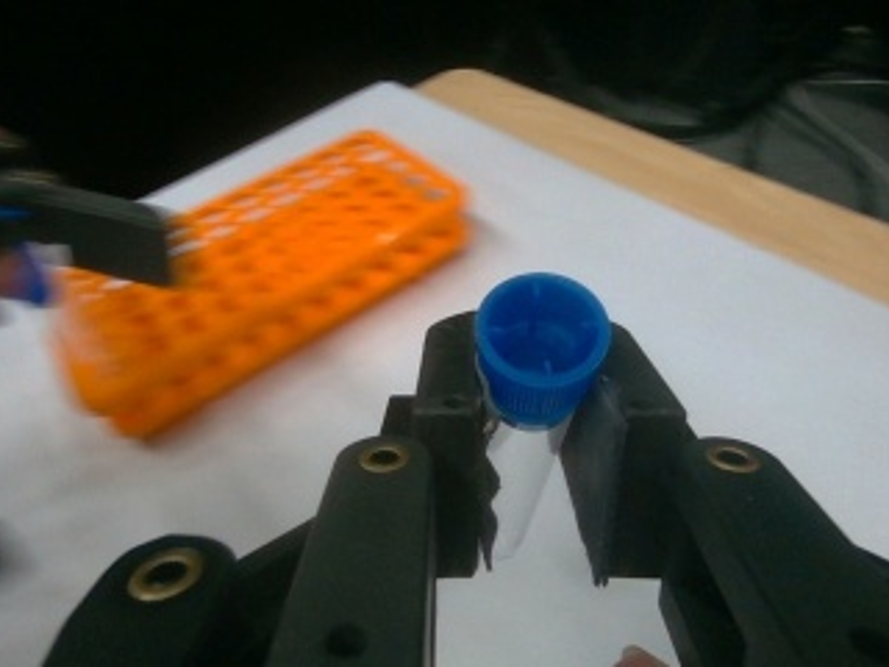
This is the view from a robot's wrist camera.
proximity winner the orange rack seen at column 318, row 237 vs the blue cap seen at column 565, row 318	blue cap
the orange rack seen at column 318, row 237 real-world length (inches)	9
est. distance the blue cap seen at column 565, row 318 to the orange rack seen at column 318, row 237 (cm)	30
